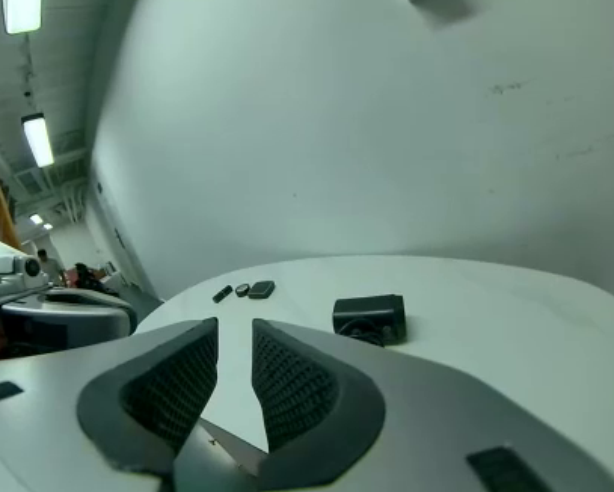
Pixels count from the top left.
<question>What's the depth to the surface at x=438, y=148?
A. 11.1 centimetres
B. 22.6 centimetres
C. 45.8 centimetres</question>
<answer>C.</answer>
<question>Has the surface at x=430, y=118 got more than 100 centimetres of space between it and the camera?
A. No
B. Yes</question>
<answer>A.</answer>
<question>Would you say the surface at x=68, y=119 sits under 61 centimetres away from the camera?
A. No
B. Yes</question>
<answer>A.</answer>
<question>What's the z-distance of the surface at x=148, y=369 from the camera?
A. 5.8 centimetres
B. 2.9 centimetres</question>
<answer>A.</answer>
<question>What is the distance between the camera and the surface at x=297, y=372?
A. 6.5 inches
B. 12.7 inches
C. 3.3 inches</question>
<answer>C.</answer>
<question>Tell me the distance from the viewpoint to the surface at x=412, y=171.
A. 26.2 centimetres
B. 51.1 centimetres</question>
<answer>B.</answer>
